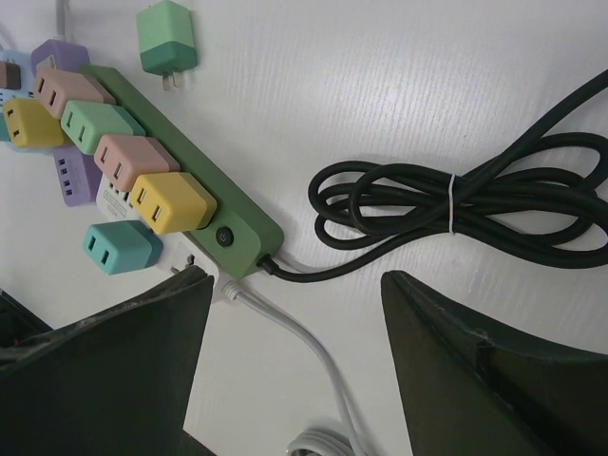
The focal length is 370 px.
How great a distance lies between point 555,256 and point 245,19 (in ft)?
0.840

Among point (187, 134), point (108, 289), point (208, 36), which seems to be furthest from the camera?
point (108, 289)

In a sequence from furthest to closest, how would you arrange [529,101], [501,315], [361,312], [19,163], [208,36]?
[19,163], [208,36], [361,312], [501,315], [529,101]

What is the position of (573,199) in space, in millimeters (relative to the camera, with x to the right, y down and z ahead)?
(131, -12, 178)

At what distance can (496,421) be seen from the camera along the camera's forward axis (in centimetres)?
6.4

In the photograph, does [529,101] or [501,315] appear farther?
[501,315]

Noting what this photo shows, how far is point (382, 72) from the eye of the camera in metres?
0.234

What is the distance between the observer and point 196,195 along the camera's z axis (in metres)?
0.266

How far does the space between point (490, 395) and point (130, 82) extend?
37.9 centimetres

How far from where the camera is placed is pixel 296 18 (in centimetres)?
25.7

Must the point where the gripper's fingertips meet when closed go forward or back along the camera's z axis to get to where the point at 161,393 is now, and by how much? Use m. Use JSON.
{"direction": "back", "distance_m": 0.052}

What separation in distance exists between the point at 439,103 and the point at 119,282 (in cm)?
36.5

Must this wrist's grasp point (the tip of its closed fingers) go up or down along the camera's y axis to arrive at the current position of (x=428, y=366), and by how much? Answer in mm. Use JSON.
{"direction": "down", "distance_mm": 17}

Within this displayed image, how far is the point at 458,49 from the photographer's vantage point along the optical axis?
0.211 meters

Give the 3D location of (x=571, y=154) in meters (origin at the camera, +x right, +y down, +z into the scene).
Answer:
(0.141, -0.037, 0.192)

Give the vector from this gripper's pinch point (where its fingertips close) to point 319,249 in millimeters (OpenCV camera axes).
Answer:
(16, -1, 129)

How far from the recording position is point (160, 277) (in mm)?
371

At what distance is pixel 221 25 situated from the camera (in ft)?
0.943

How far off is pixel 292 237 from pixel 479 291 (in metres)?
0.135

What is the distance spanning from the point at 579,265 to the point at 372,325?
0.132m

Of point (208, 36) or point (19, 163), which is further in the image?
point (19, 163)

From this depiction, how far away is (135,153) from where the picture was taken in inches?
10.38

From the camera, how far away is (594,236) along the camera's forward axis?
19.2 cm

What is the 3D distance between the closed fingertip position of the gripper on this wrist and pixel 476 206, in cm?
11.7

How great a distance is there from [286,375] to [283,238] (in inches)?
4.66

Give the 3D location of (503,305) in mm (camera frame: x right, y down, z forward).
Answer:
(121, 48, 222)

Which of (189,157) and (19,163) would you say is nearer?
(189,157)
